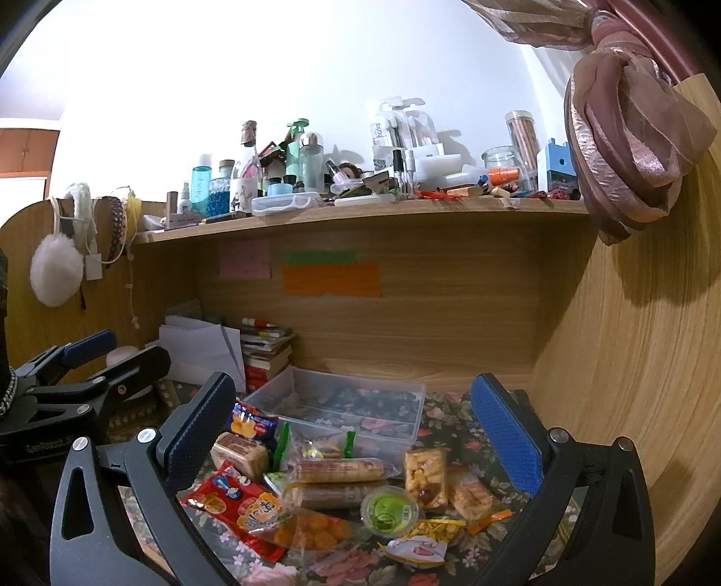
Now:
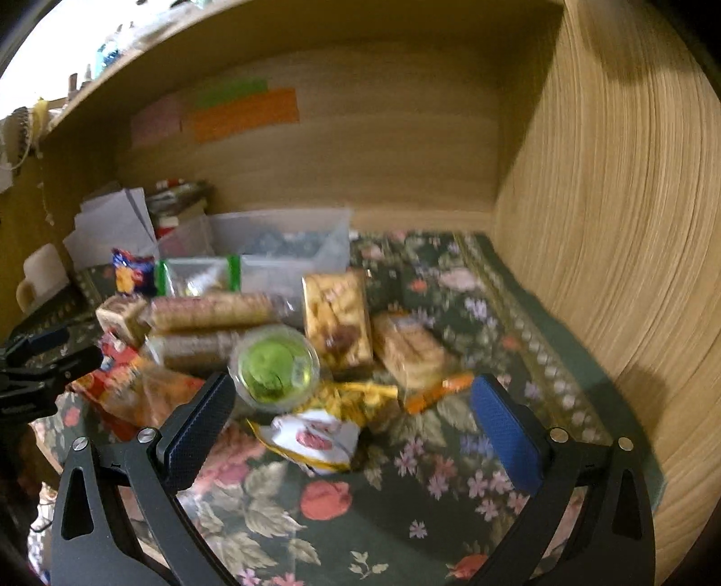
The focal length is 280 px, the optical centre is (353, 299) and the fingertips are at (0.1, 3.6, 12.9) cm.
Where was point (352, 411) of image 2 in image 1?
[440, 535]
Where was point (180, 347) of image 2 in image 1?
[316, 495]
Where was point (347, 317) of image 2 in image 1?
[433, 478]
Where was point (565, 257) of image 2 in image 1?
[580, 421]
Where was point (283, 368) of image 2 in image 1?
[396, 512]
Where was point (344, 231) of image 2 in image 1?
[420, 403]
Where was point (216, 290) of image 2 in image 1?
[335, 453]
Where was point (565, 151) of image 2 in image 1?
[587, 343]
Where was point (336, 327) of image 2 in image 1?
[426, 484]
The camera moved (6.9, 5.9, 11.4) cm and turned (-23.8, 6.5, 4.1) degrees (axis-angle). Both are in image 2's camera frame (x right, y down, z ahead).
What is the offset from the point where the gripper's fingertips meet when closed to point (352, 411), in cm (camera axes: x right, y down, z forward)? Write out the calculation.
Match in image 1: (440, 535)
Lens distortion: too large to triangulate
Depth ≈ 14.9 cm
Right of the camera ≈ -0.1 cm
Down from the camera ≈ 6.3 cm
Offset = (right, down, depth) - fingertips = (-0.1, 6.3, 14.9) - (0.1, 3.6, 12.9) = (-0.2, 2.7, 2.0) cm
Would the fingertips close on that exact spot? no
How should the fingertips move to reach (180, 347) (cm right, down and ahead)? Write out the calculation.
Match in image 1: (316, 495)
Lens distortion: too large to triangulate
Depth ≈ 17.3 cm
Right of the camera ≈ -12.7 cm
Down from the camera ≈ 3.5 cm
Offset = (right, down, depth) - fingertips = (-12.7, 3.5, 17.3) - (0.1, 3.6, 12.9) = (-12.8, -0.1, 4.4) cm
Would the fingertips close on that exact spot? no
